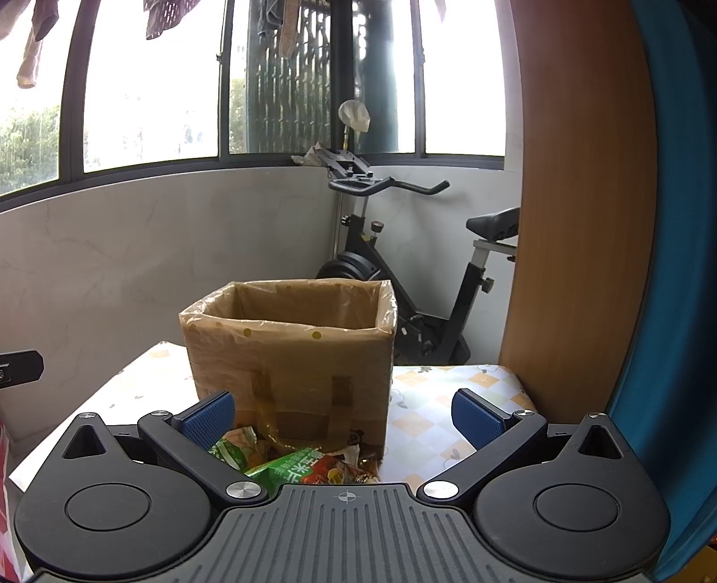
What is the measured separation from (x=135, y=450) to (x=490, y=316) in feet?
4.835

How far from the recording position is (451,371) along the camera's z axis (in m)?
0.732

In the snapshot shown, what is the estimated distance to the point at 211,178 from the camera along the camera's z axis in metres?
1.327

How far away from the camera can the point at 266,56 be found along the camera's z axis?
4.953 ft

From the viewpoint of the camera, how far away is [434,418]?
1.910ft

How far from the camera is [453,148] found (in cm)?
147.2

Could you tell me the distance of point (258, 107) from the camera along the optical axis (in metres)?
1.591

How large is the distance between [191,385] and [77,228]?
0.905 meters

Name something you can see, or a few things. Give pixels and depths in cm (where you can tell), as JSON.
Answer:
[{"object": "brown plastic bag", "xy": [291, 359], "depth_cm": 42.9}, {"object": "wooden panel", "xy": [578, 224], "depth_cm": 54.0}, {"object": "exercise bike", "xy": [403, 287]}, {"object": "checked cloth", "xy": [430, 417], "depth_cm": 58.6}]

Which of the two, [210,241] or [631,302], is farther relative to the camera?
[210,241]

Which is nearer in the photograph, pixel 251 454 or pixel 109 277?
pixel 251 454

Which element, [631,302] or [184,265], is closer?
[631,302]

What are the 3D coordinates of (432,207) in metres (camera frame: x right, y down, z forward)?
(0.411, -0.491, 1.485)

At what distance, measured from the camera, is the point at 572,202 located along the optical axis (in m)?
0.539

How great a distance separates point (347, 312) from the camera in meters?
0.602

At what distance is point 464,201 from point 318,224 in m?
0.813

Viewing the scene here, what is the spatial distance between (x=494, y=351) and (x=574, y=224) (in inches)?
37.06

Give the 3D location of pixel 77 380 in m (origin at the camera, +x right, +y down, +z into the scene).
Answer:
(-1.178, 0.298, 1.117)
